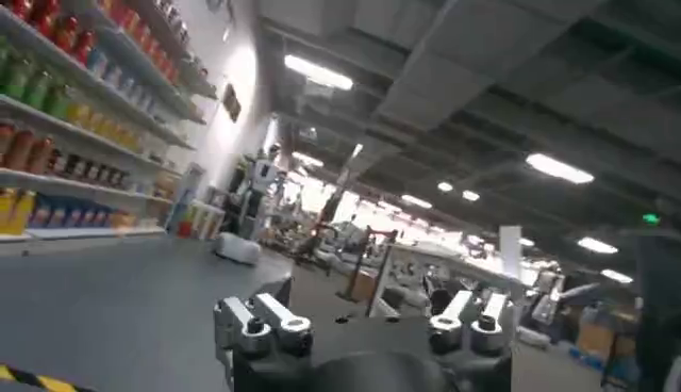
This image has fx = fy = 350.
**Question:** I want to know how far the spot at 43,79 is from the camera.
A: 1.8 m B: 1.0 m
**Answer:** A: 1.8 m

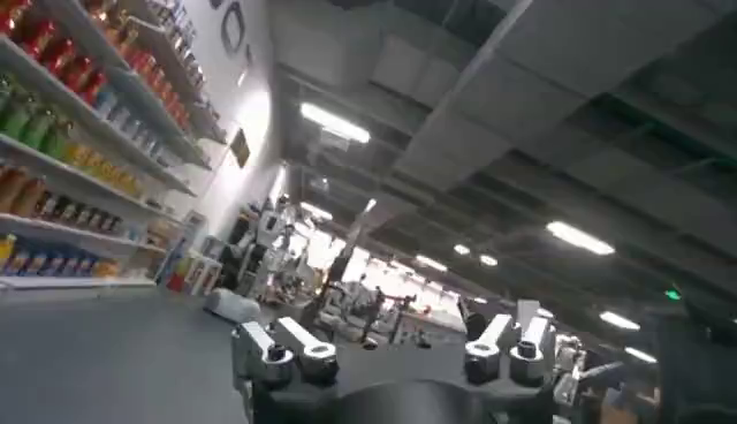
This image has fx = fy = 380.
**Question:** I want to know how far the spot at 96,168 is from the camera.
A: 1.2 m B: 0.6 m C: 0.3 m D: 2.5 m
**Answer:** D: 2.5 m

